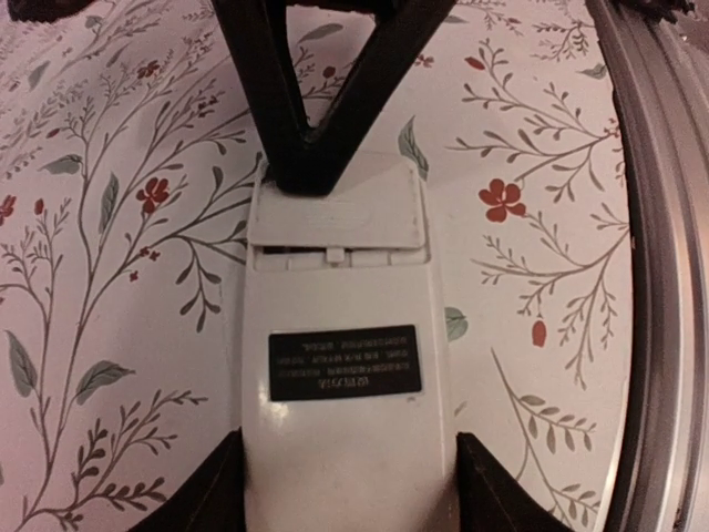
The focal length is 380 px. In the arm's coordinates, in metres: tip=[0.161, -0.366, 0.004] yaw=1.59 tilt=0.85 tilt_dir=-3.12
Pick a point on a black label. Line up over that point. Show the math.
Black label: at (360, 362)
Going straight down, the gripper lands at: (352, 452)
Gap right in the image ≈ 0.002 m
Gap up in the image ≈ 0.023 m
Image right, in the arm's axes = (cos(yaw), sin(yaw)) = (cos(1.59), sin(1.59)) = (-0.019, 1.000)
Image up, in the arm's axes = (-sin(yaw), cos(yaw)) = (-1.000, -0.019)
Move = gap right · image right + gap up · image up = 0.002 · (-0.019, 1.000) + 0.023 · (-1.000, -0.019) = (-0.023, 0.002) m
Goal = tip + move = (0.161, -0.366) + (-0.023, 0.002) = (0.138, -0.364) m
Length of the move = √((-0.023)² + 0.002²) = 0.023 m
Lined up before moving (within 0.02 m)? 0.023 ≥ 0.02, so no
